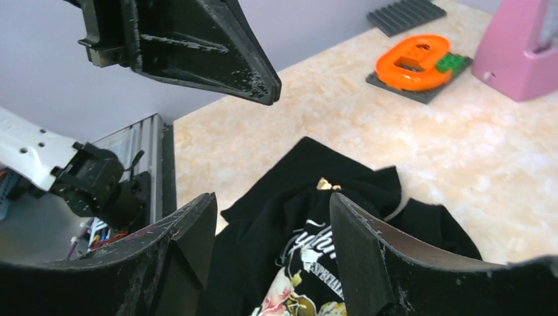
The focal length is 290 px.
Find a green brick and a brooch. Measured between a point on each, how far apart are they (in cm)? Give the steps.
Green brick: at (450, 61), depth ~ 46.7 cm
Brooch: at (326, 185), depth ~ 38.8 cm
Offset across the image ~ 29.6 cm
Depth offset = 46.7 - 38.8 = 7.9 cm
Total distance = sqrt(offset across the image**2 + depth offset**2) = sqrt(29.6**2 + 7.9**2) = 30.6 cm
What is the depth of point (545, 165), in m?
0.340
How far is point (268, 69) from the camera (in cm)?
15.6
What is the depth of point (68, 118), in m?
0.665
